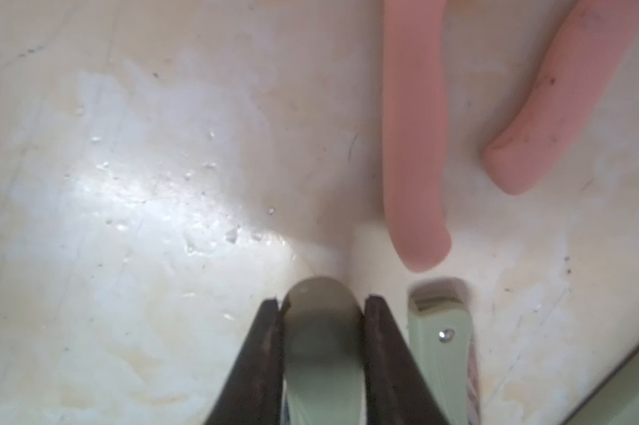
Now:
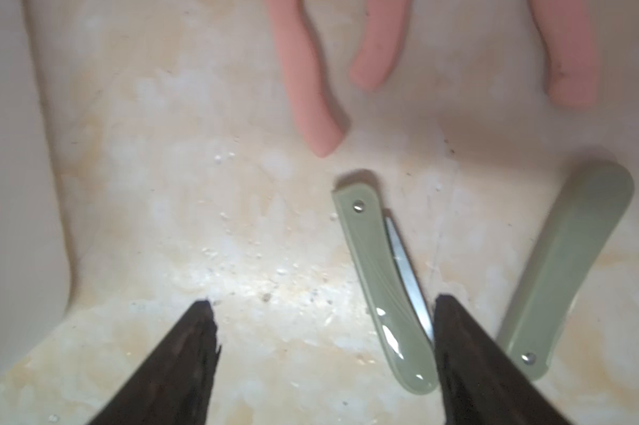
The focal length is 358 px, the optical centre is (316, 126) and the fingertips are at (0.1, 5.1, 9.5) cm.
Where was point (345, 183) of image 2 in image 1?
[431, 299]
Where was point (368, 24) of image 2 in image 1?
[547, 96]
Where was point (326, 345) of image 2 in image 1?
out of view
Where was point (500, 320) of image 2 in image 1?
out of view
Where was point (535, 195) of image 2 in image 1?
[633, 326]
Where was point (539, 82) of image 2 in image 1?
out of view
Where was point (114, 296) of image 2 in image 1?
[14, 402]
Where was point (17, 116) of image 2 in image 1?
out of view
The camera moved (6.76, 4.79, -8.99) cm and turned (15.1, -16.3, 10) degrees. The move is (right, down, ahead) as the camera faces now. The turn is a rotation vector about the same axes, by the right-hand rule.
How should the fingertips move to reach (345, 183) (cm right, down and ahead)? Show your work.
In image 1: (431, 299)
Lens distortion: small
Without the rotation = (431, 299) rotated by (-15.1, 16.3, -10) degrees = (652, 441)
Parallax in x = 652 - 345 = 307 px
Pixels from centre = 652 - 316 = 336 px
Depth = (focal length * move right - pixels from centre * move ahead) / parallax = (358 * 6.76 - 336 * (-8.99)) / 307 = (2420.08 - (-3020.64)) / 307 = 5440.72 / 307 = 17.7 cm
Right of the camera ≈ 1.4 cm
Down from the camera ≈ 2.6 cm
Offset = (right, down, depth) - fingertips = (1.4, 2.6, 17.7) - (0.1, 5.1, 9.5) = (1.3, -2.5, 8.2) cm
Between the fingers? no
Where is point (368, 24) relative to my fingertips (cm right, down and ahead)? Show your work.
In image 1: (547, 96)
Lens distortion: small
Without the rotation = (547, 96) rotated by (-15.1, 16.3, -10) degrees = (725, 134)
Parallax in x = 725 - 368 = 357 px
Pixels from centre = 725 - 316 = 409 px
Depth = (focal length * move right - pixels from centre * move ahead) / parallax = (358 * 6.76 - 409 * (-8.99)) / 357 = (2420.08 - (-3676.91)) / 357 = 6096.99 / 357 = 17.1 cm
Right of the camera ≈ 2.5 cm
Down from the camera ≈ -4.5 cm
Offset = (right, down, depth) - fingertips = (2.5, -4.5, 17.1) - (0.1, 5.1, 9.5) = (2.4, -9.6, 7.6) cm
Between the fingers? no
